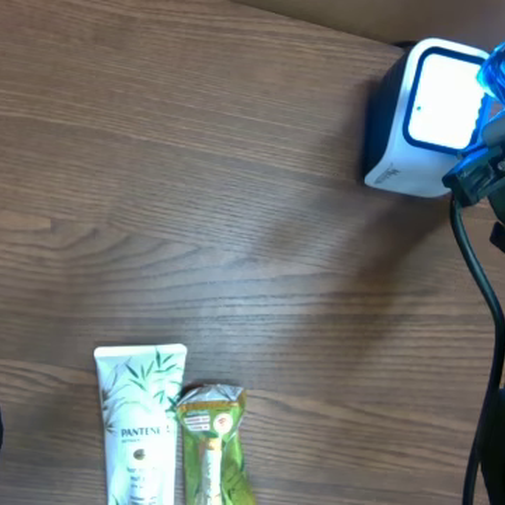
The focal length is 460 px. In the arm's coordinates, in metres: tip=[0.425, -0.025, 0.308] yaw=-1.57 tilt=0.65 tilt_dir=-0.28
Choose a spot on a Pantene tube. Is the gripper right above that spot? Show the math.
Pantene tube: pixel (140, 369)
Going straight down, the gripper lands at: (156, 348)
Error right in the picture ~ -0.012 m
Error up in the picture ~ -0.017 m
Picture right, in the arm's axes = (cos(yaw), sin(yaw)) = (cos(-1.57), sin(-1.57)) = (0.001, -1.000)
Picture up, in the arm's axes = (-sin(yaw), cos(yaw)) = (1.000, 0.001)
Move = error right * picture right + error up * picture up = -0.012 * (0.001, -1.000) + (-0.017) * (1.000, 0.001) = (-0.017, 0.012) m
Target = tip + move = (0.425, -0.025) + (-0.017, 0.012) = (0.408, -0.013) m
Length of the move = sqrt((-0.017)**2 + 0.012**2) = 0.021 m
Lined up (within 0.02 m)? 0.021 >= 0.02, so no
